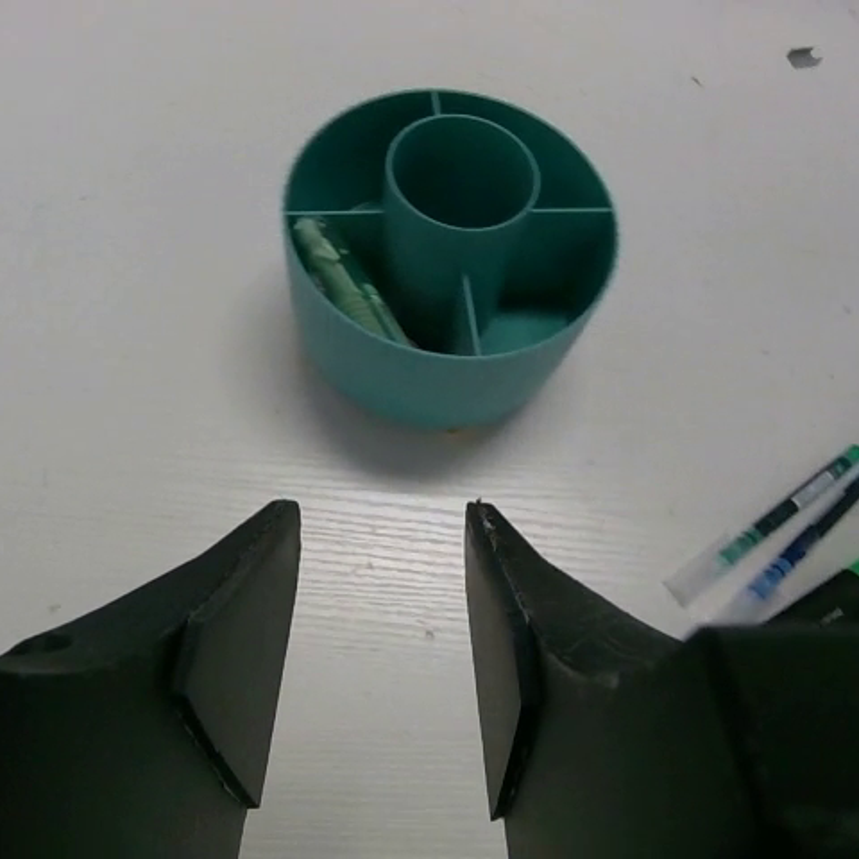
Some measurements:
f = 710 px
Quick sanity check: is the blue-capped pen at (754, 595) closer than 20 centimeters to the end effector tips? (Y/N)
N.

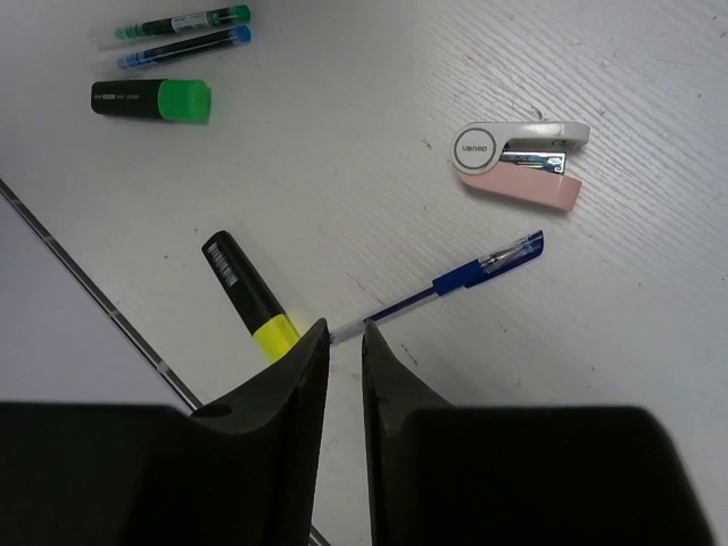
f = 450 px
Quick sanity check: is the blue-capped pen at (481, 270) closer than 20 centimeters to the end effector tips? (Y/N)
Y.

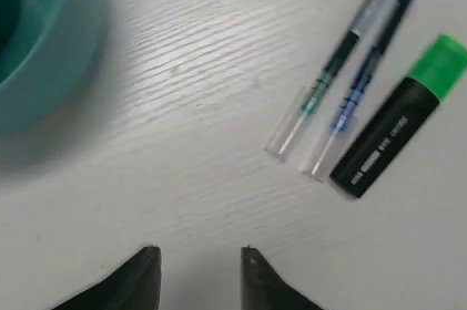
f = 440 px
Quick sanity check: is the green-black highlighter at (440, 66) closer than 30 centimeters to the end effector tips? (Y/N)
Y.

